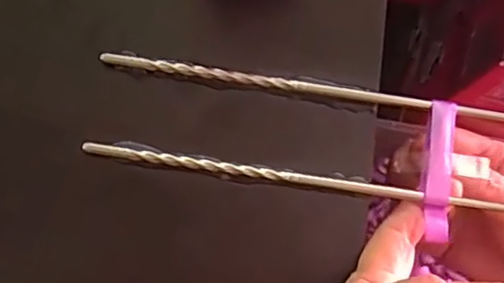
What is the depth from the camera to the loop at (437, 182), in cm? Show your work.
Edges: (443, 101), (432, 244)
True span parallel to the image plane ≈ 7.0 cm
Span in pixels = √((443 - 432)² + (244 - 101)²) = 143 px
Focal length ≈ 580 px
Distance from the camera = focal length × true span / span in pixels = 580 × 7.0 / 143 = 28.4 cm
